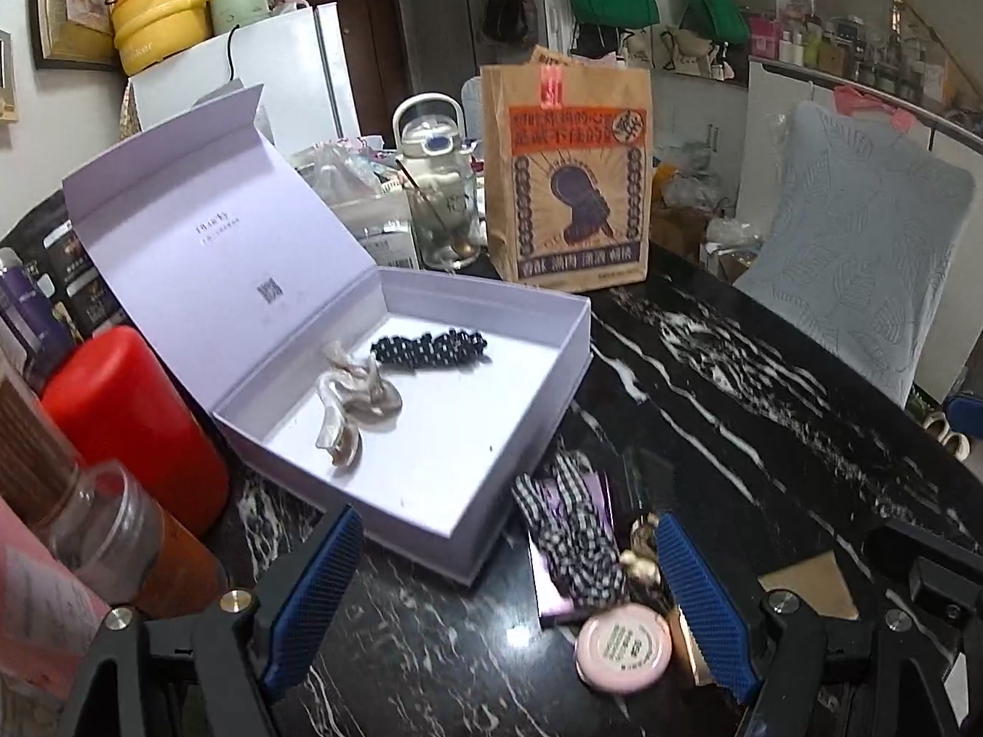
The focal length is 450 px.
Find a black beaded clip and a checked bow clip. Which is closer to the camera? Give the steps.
Black beaded clip: pixel (428, 349), depth ≈ 37.4 cm
Checked bow clip: pixel (576, 536), depth ≈ 22.1 cm
Comparison: 22.1 < 37.4
Answer: checked bow clip
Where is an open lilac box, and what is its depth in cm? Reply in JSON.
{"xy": [507, 450], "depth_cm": 25.2}
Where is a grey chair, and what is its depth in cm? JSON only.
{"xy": [864, 246], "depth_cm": 62.4}
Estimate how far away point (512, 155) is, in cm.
34.4
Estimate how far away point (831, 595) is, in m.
0.17
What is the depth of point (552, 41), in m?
1.52
